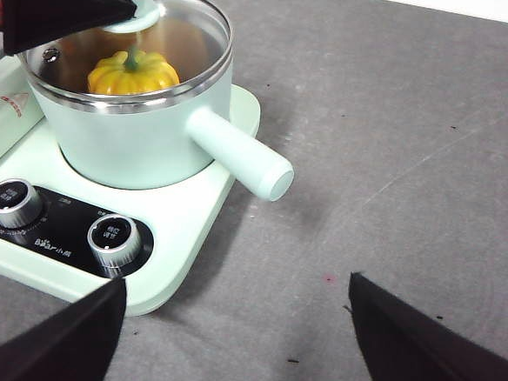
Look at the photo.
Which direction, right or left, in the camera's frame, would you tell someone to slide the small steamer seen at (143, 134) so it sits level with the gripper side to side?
Right
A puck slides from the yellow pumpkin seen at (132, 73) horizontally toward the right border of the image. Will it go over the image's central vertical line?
Yes
